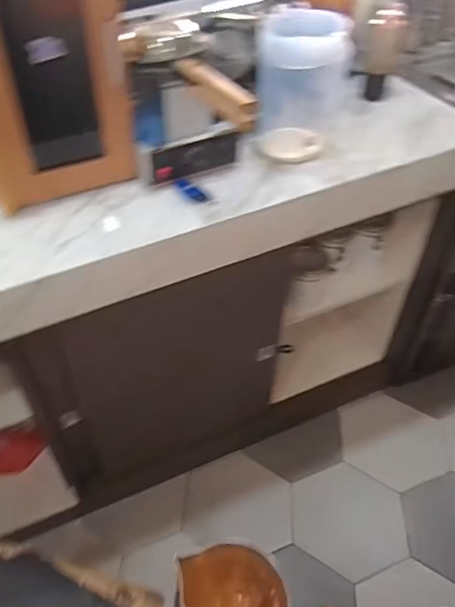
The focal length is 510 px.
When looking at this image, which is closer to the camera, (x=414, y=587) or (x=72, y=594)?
(x=72, y=594)

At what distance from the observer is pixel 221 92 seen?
33.65 inches

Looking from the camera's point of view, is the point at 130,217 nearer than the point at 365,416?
Yes

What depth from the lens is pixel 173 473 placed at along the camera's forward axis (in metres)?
1.630

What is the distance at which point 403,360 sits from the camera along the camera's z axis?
177.6 cm

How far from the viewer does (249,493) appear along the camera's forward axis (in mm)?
1595

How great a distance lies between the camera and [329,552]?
1.445 m

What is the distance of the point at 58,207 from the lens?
1.030 m

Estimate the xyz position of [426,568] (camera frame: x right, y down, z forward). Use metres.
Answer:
(0.529, 0.717, 1.415)

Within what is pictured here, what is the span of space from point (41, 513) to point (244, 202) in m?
1.084

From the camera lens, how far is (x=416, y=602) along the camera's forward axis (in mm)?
1359

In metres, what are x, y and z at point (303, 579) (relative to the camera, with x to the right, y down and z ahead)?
(0.206, 0.773, 1.428)

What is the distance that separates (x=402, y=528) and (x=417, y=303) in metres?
0.656

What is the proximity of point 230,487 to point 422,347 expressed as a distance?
2.518ft

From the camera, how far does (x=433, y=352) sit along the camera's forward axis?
1743 mm

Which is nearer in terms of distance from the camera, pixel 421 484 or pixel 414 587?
pixel 414 587

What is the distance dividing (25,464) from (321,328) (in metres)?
1.080

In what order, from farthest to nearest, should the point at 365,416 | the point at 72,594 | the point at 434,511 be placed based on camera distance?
the point at 365,416, the point at 434,511, the point at 72,594

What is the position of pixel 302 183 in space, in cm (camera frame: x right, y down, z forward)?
(15.3, -25.1, 113.0)

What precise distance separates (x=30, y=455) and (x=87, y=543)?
1.023ft

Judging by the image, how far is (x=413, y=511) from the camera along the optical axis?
158.3 cm

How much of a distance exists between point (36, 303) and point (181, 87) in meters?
0.495

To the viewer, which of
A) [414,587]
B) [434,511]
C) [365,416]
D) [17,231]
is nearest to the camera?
[17,231]
